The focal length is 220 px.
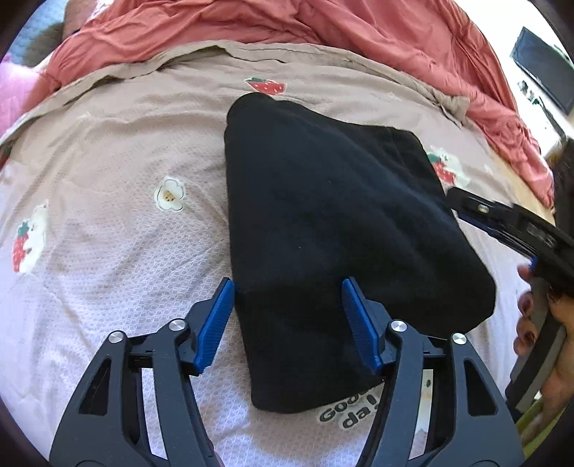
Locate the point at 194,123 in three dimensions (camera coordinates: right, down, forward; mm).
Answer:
(-104, -119, 214)

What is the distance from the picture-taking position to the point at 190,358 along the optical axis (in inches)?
2.36

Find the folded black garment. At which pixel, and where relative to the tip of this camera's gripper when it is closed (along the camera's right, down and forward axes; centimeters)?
[334,230], offset (2.7, -3.4, -0.8)

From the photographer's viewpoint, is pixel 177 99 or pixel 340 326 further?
pixel 177 99

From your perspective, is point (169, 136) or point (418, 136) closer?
point (169, 136)

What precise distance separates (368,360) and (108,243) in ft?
0.646

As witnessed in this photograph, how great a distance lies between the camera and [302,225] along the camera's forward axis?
12.4 centimetres

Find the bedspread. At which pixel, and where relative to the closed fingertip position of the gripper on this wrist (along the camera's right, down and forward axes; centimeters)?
(118,223), offset (-14.4, -4.0, 2.0)

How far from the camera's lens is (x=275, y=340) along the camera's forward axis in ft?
0.345

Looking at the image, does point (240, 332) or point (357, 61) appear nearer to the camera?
point (240, 332)

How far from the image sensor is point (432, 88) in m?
0.384

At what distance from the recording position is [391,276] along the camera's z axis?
11.8 cm

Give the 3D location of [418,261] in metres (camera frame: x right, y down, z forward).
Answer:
(0.083, 0.021, 0.122)

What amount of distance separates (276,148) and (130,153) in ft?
0.551

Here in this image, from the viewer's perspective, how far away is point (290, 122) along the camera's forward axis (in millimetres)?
158

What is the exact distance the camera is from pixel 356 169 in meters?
0.142

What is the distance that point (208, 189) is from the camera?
18.1 centimetres

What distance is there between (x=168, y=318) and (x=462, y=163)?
445mm

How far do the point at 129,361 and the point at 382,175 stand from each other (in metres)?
0.179
